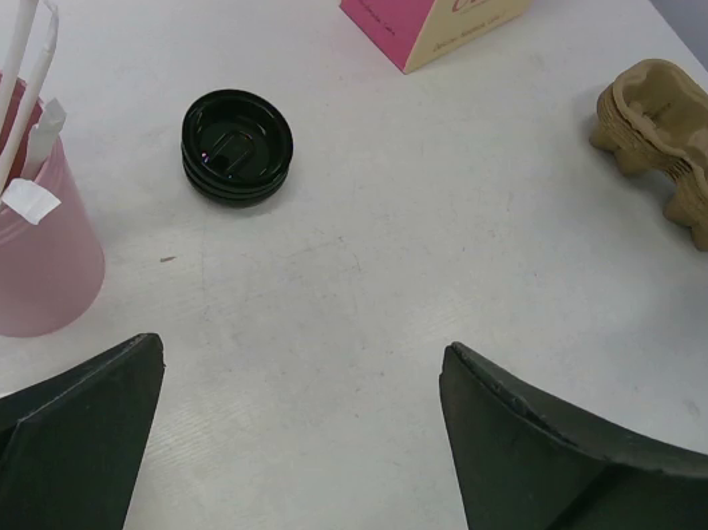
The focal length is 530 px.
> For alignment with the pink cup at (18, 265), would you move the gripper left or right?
left
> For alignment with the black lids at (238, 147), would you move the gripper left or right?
left
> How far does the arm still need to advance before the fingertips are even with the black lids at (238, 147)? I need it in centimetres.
28.7 cm
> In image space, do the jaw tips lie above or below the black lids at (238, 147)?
below
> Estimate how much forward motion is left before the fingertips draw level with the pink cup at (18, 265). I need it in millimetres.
106 mm
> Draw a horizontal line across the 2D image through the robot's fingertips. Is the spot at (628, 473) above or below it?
below
